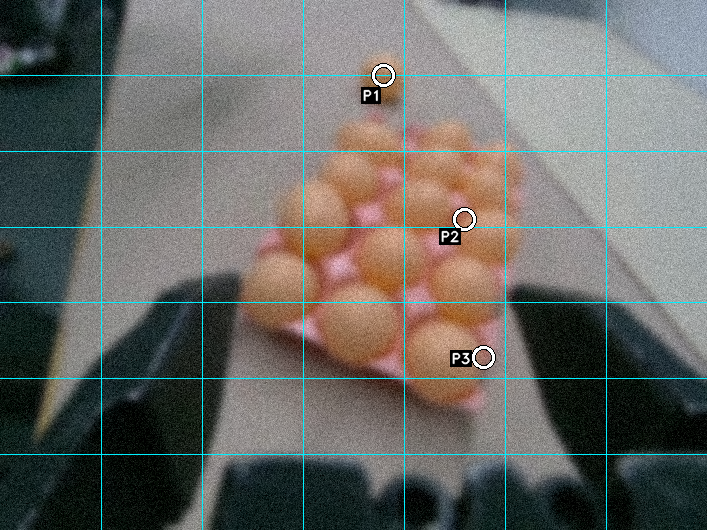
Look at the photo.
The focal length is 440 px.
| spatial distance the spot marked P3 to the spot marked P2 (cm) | 8.9 |
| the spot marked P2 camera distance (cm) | 27.6 |
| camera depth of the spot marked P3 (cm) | 23.0 |
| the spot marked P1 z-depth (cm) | 42.1 |
